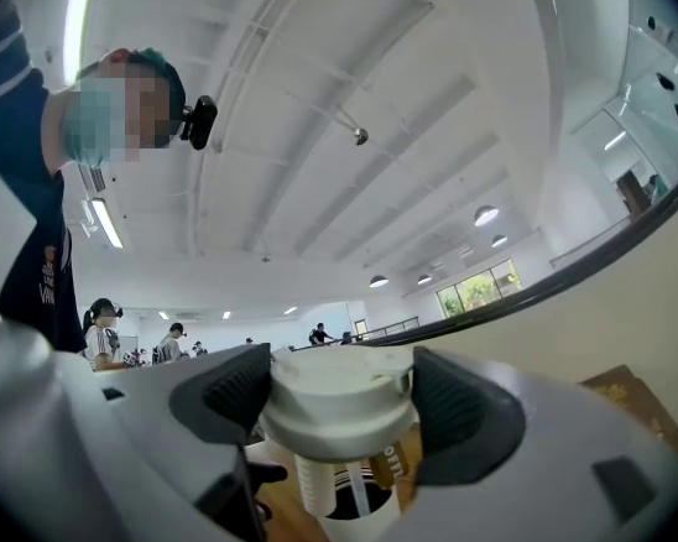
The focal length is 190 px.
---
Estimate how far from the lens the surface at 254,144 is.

Approximately 213 cm

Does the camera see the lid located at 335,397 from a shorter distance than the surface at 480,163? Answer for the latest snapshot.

Yes

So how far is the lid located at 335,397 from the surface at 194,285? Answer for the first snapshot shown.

Approximately 484 cm

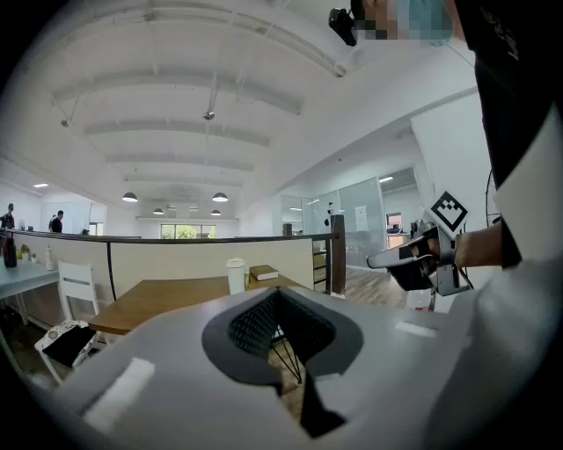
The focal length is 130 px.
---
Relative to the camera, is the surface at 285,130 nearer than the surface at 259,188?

Yes

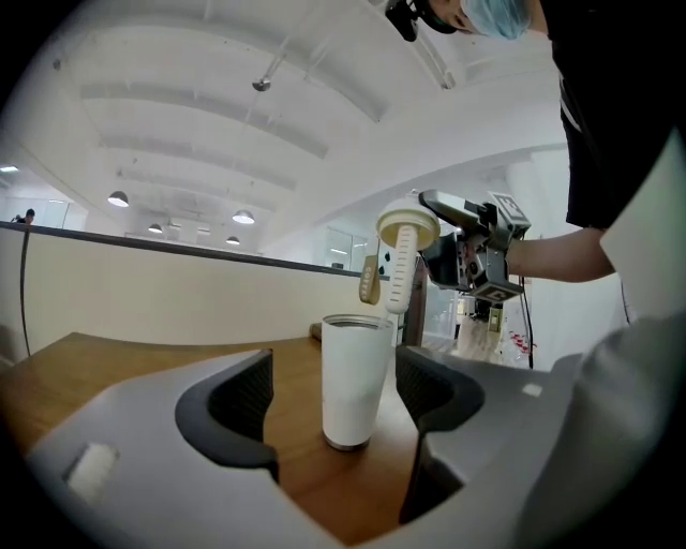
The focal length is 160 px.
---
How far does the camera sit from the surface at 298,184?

Approximately 395 cm

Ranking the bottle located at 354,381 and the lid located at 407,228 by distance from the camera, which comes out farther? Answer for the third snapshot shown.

The lid

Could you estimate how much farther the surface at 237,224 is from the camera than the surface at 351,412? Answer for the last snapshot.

Approximately 497 cm

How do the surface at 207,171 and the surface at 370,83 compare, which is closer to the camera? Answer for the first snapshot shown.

The surface at 370,83

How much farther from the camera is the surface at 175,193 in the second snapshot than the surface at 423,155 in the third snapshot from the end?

196 cm

